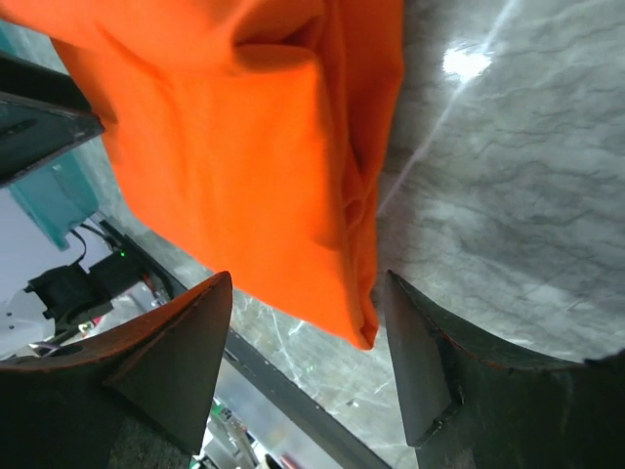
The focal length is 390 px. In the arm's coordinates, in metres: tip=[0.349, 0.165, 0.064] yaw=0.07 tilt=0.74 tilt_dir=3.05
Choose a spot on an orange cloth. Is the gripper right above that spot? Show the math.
Orange cloth: pixel (244, 111)
Going straight down, the gripper lands at: (334, 256)
Gap right in the picture ≈ -0.044 m
Gap up in the picture ≈ 0.050 m
Picture right, in the arm's axes = (cos(yaw), sin(yaw)) = (cos(0.07), sin(0.07)) = (0.998, 0.070)
Picture up, in the arm's axes = (-sin(yaw), cos(yaw)) = (-0.070, 0.998)
Move = gap right · picture right + gap up · picture up = -0.044 · (0.998, 0.070) + 0.050 · (-0.070, 0.998) = (-0.047, 0.047) m
Target = tip + move = (0.349, 0.165) + (-0.047, 0.047) = (0.302, 0.212) m
Distance to move = √((-0.047)² + 0.047²) = 0.066 m
Lined up (within 0.02 m)? 0.066 ≥ 0.02, so no
